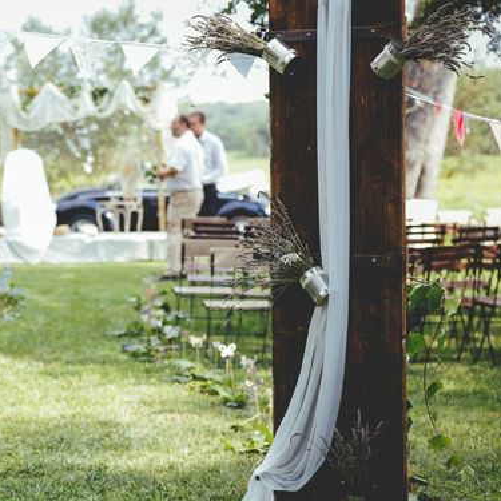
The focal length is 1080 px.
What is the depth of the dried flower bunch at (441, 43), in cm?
421.5
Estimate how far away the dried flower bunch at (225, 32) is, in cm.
455.9
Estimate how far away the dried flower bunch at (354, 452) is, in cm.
434.0
